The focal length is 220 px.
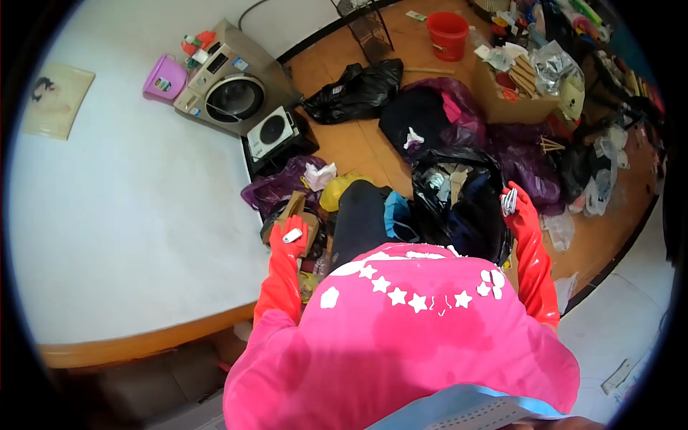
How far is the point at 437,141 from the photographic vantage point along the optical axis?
118.1cm

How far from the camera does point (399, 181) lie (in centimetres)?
143.1

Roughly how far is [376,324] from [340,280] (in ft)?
0.260

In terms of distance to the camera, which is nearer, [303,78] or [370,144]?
[370,144]

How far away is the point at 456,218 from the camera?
759 millimetres

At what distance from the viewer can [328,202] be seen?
1.351 metres

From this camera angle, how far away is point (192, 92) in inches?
42.11

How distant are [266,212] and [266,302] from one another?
143.1 cm

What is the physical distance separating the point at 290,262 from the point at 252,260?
0.988 meters

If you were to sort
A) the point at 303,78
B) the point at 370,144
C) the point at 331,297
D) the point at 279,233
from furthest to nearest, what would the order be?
the point at 303,78 > the point at 370,144 > the point at 279,233 > the point at 331,297

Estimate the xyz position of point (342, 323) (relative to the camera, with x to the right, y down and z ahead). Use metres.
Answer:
(-0.003, 0.119, 0.214)

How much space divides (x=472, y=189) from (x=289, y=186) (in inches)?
52.36

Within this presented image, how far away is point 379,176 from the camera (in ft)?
4.764

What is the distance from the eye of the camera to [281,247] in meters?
0.612

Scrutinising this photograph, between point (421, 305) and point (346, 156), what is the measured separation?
1395 millimetres

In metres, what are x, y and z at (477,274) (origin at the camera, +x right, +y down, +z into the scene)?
(0.168, 0.081, 0.236)

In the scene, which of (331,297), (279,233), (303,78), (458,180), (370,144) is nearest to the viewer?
(331,297)

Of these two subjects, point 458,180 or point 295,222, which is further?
point 458,180

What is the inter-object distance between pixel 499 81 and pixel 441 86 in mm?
375

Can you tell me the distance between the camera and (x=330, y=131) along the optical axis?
160.7 cm

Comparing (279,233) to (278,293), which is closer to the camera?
(278,293)

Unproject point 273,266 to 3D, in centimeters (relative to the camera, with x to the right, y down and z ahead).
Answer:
(-18.2, 14.1, 53.2)

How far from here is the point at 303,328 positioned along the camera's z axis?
21.8cm
